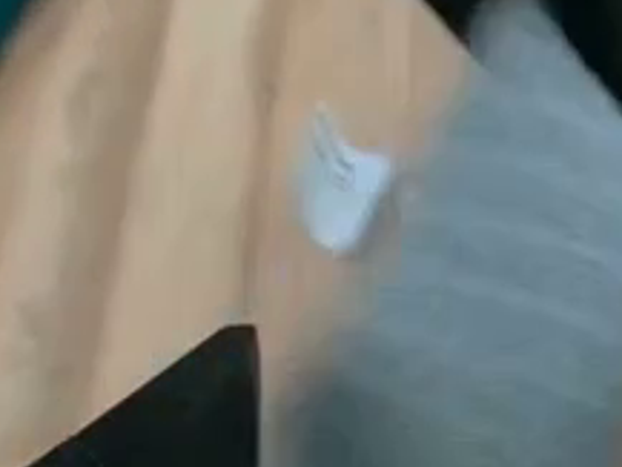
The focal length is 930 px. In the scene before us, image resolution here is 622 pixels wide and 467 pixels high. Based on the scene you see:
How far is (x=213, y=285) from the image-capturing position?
29.3cm

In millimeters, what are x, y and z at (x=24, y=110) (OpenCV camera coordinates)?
(-106, -46, 353)

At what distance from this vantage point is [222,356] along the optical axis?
0.095 meters

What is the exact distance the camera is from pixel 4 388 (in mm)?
298

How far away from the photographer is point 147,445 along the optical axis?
0.246ft

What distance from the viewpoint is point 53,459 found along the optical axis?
0.073m

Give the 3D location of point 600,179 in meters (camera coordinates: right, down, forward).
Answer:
(0.036, -0.007, 0.111)

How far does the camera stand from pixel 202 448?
0.258 feet

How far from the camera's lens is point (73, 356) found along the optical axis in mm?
296

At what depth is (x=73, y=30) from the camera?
366 millimetres

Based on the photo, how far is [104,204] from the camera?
32.0cm

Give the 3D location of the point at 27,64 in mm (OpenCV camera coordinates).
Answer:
(-109, -65, 365)
